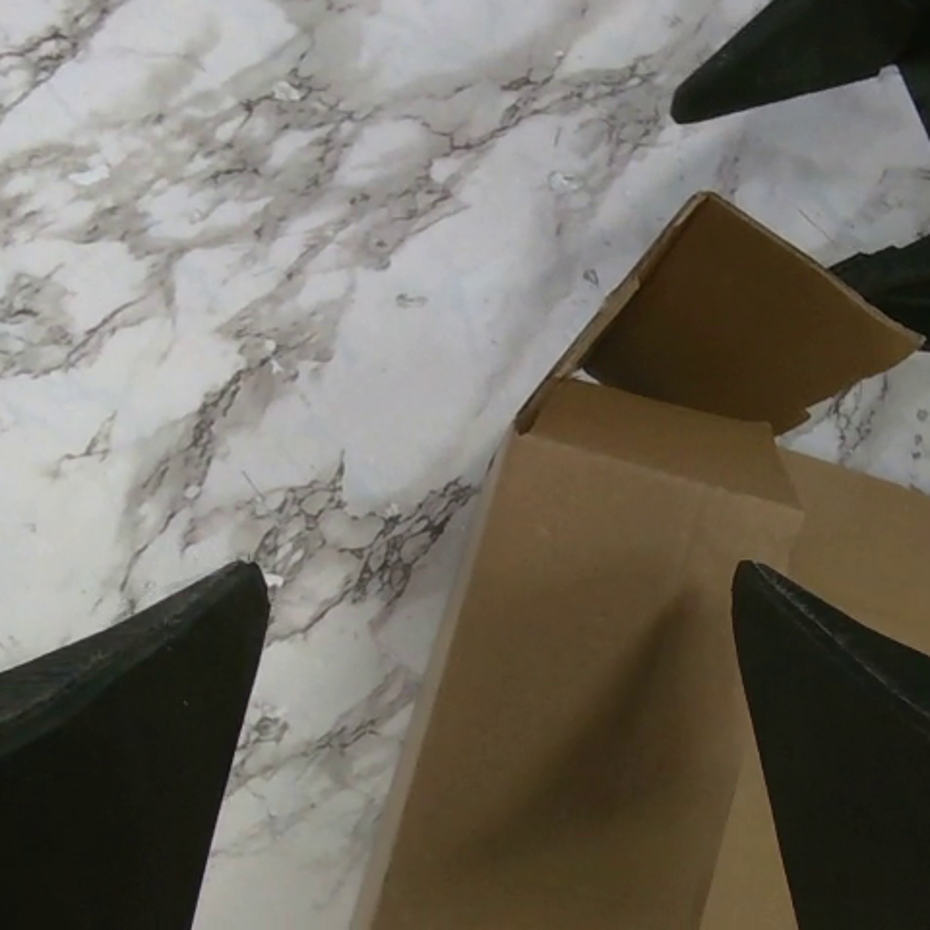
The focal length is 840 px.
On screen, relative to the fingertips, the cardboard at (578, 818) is lower.
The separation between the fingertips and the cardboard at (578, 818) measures 5.0 cm.
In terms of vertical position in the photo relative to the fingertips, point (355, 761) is further down.
